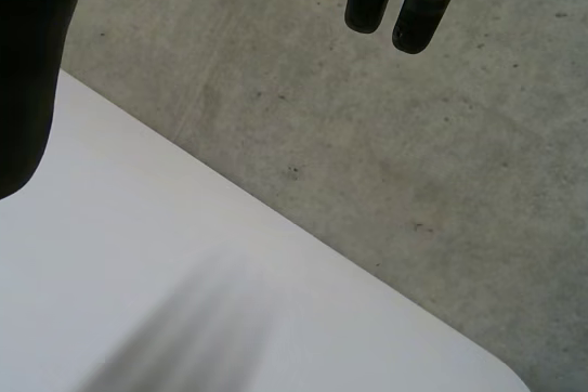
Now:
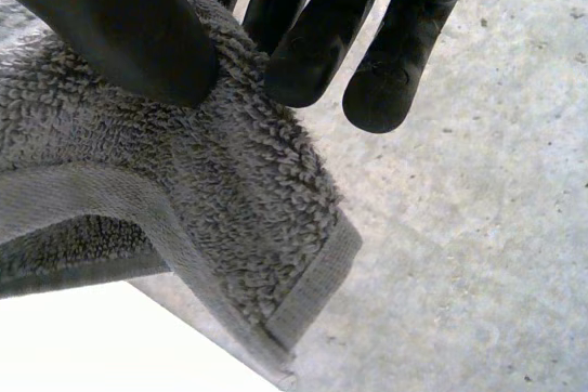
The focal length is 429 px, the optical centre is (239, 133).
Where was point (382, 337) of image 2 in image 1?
[471, 224]
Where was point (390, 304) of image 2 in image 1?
[481, 193]
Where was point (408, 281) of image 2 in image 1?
[502, 170]
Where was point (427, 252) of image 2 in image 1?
[525, 143]
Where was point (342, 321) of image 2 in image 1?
[431, 209]
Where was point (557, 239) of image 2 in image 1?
out of view
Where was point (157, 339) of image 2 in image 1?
[253, 221]
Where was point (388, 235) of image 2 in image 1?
[484, 126]
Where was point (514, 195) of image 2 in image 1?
out of view
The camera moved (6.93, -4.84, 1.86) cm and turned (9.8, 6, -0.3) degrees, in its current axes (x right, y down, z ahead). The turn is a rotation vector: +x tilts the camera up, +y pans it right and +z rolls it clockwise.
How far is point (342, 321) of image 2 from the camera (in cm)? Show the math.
Same point in image 1: (431, 209)
Lens distortion: small
With the camera's turn undone = (431, 209) rotated by (-9.8, -6, 0.3) degrees = (386, 284)
Disparity in x = 386 - 342 = 44 px
Pixels from centre = 386 - 239 = 147 px
Depth = (focal length * move right - pixels from centre * move ahead) / disparity = (429 * 6.93 - 147 * 1.86) / 44 = (2972.97 - 273.42) / 44 = 2699.55 / 44 = 61.4 cm
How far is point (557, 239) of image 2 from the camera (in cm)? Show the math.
Same point in image 1: out of view, so can't triangulate
Estimated depth ≈ 54.7 cm
